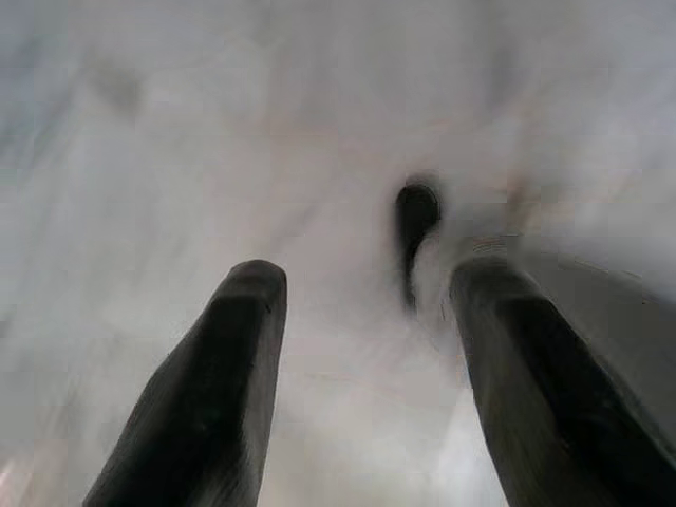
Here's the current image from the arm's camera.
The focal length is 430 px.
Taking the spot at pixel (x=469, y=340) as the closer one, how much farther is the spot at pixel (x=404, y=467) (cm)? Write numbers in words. fifty-two centimetres
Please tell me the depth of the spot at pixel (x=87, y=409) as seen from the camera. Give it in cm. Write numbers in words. sixty-four centimetres
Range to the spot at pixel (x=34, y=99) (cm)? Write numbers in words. seventy-nine centimetres
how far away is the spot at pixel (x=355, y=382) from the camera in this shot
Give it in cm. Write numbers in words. sixty-two centimetres
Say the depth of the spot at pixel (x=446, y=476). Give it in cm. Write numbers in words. sixty-two centimetres
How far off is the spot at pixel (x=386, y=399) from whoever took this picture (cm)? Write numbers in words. sixty-two centimetres
